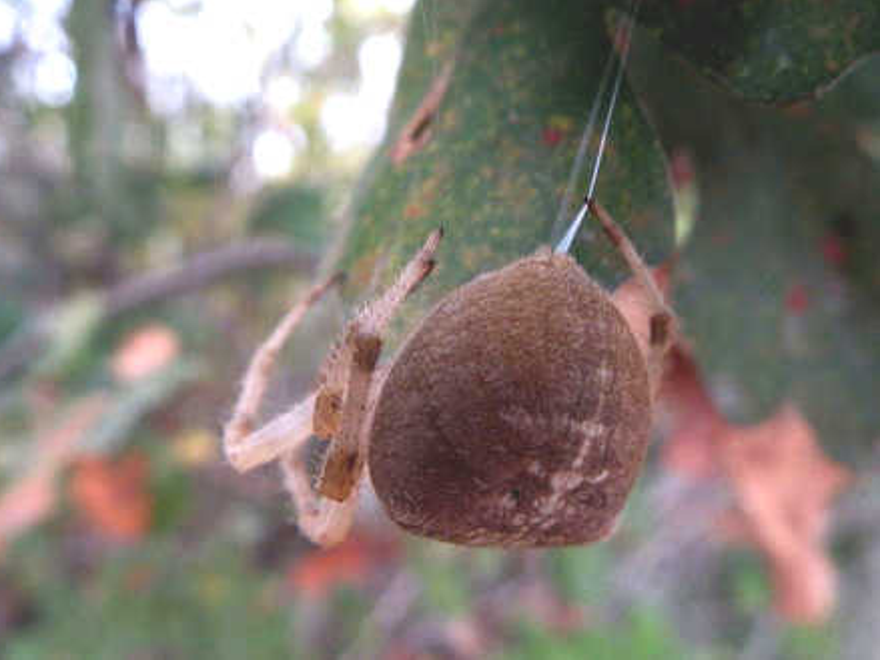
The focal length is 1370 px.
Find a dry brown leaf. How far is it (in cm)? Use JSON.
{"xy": [760, 486], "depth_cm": 11.3}
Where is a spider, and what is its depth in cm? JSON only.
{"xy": [474, 408], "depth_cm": 6.4}
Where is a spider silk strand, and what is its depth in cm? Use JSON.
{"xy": [592, 117], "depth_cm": 6.5}
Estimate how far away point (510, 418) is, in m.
0.064
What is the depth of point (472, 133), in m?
0.067
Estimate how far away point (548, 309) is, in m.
0.064
